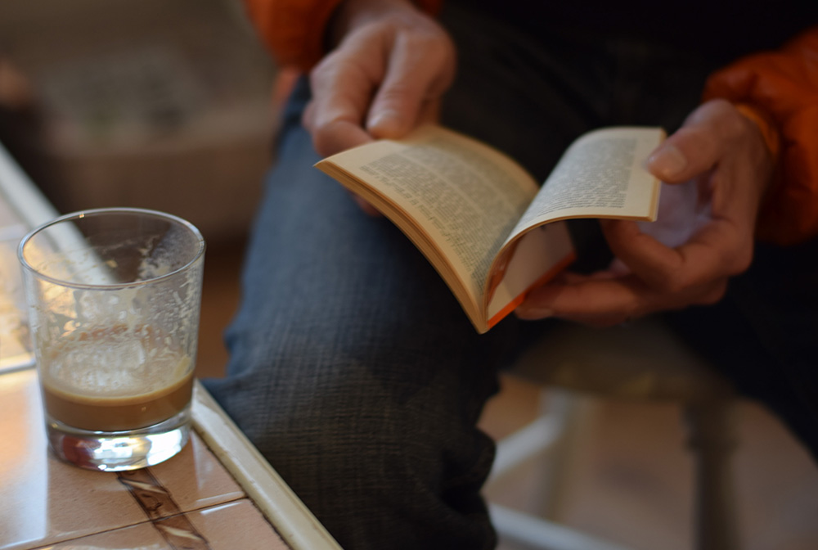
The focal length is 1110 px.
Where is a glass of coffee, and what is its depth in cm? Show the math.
Position in the image: (114, 333)
Opposite edges: (111, 210), (116, 471)
Span in the image = √((116 - 111)² + (471 - 210)²) = 261 px
Actual span ≈ 10.6 cm
Depth = focal length · actual span / span in the image = 1110 · 10.6 / 261 = 45.1 cm
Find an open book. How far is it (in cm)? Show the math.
Position in the image: (497, 204)
Opposite edges: (321, 169), (657, 201)
Span in the image = √((657 - 321)² + (201 - 169)²) = 338 px
Actual span ≈ 16.0 cm
Depth = focal length · actual span / span in the image = 1110 · 16.0 / 338 = 52.5 cm
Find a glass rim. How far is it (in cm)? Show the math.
Position in the image: (107, 212)
Opposite edges: (17, 253), (204, 240)
Span in the image = √((204 - 17)² + (253 - 240)²) = 187 px
Actual span ≈ 7.8 cm
Depth = focal length · actual span / span in the image = 1110 · 7.8 / 187 = 46.3 cm
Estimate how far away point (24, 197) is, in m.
0.619
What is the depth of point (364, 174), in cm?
49.5
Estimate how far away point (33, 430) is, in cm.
47.5
